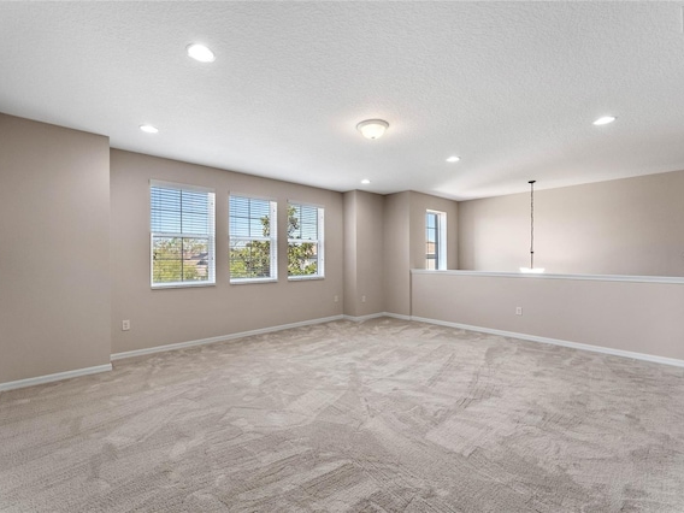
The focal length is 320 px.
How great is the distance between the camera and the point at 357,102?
2827 mm

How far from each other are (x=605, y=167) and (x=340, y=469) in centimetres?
574

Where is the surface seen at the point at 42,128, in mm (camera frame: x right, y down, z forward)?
(-3010, -1288, 3238)

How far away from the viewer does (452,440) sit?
7.24ft

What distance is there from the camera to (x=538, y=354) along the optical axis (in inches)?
163

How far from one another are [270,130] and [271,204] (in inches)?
87.2

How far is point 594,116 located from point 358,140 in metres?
2.33

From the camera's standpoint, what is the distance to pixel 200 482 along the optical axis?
5.89 feet

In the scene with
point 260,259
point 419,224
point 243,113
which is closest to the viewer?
point 243,113

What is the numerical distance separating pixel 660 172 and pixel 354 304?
556cm

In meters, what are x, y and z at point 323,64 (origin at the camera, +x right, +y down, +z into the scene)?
(-0.13, -1.34, 2.26)

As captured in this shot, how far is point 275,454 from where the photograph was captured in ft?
6.71

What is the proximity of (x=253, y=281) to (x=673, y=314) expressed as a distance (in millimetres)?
5545

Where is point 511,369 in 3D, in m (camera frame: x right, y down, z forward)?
(1.89, 1.26, 3.62)

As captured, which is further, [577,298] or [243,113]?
[577,298]

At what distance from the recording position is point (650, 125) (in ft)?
11.0

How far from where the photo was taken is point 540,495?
5.55ft

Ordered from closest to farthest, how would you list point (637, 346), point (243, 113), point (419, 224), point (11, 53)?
point (11, 53) < point (243, 113) < point (637, 346) < point (419, 224)

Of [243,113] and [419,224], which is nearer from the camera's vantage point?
[243,113]

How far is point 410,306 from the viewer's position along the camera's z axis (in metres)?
6.53

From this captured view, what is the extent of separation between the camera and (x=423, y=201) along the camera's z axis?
22.9 ft

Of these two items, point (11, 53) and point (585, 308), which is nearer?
point (11, 53)

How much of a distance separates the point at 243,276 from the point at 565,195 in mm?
6225
